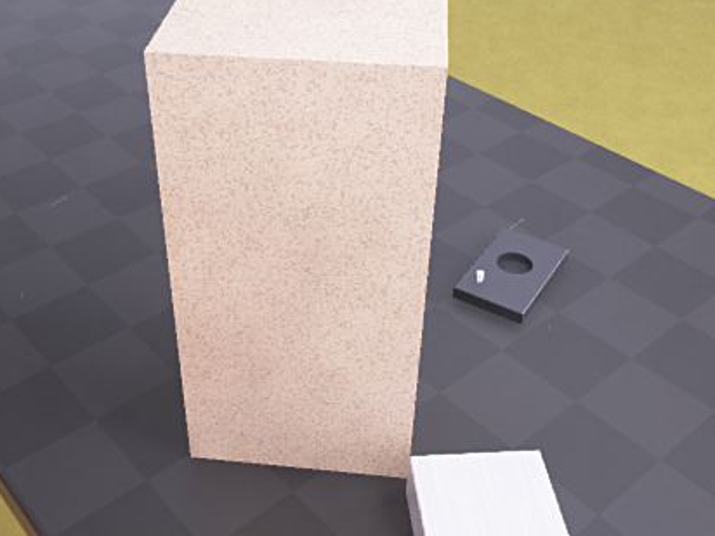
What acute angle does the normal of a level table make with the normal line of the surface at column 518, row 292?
0 deg
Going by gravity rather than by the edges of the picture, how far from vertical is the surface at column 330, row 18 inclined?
90 deg
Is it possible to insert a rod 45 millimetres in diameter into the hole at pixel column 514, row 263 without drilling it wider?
no
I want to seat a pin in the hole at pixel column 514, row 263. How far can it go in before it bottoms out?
7 millimetres
